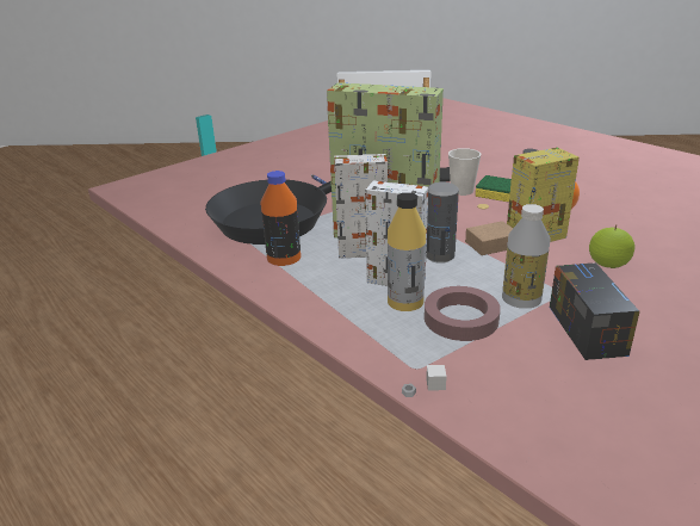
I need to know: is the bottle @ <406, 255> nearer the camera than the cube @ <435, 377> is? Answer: No.
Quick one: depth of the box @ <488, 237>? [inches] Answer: About 43.2 in.
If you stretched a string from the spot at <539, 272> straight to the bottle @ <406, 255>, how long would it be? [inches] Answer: About 8.0 in.
